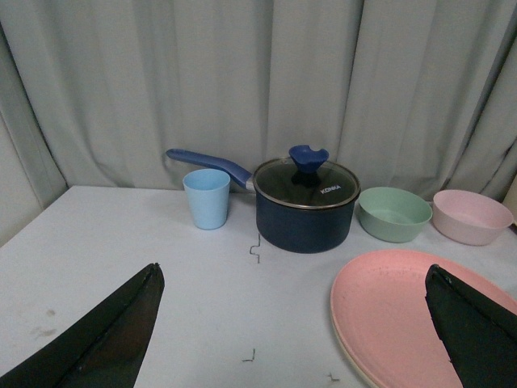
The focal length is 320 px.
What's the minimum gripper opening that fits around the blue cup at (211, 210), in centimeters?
About 6.5 cm.
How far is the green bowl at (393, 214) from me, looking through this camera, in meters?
Its depth is about 0.592 m.
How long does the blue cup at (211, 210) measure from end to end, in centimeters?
around 10.2 cm
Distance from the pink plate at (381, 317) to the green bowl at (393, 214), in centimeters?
Estimated: 25.4 cm.
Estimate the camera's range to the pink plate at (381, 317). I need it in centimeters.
I'd say 38.8 cm.
